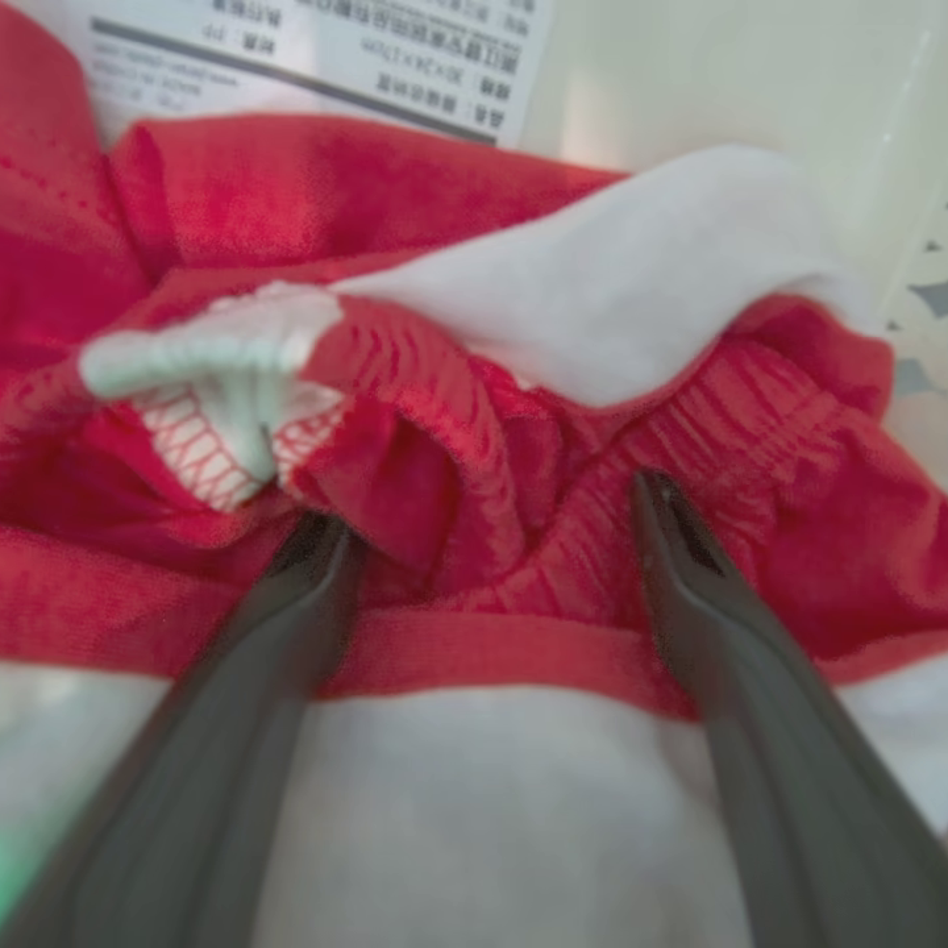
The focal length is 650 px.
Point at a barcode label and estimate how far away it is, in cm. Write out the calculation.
Position in the image: (327, 53)
Opposite edges: (86, 72), (533, 72)
Size in pixels = 533 − 86 = 447 px
Real size ≈ 6.8 cm
Distance from the camera = focal length × real size ÷ size in pixels = 650 × 6.8 ÷ 447 = 9.9 cm
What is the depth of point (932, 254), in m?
0.108
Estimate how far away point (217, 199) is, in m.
0.085
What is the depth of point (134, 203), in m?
0.086
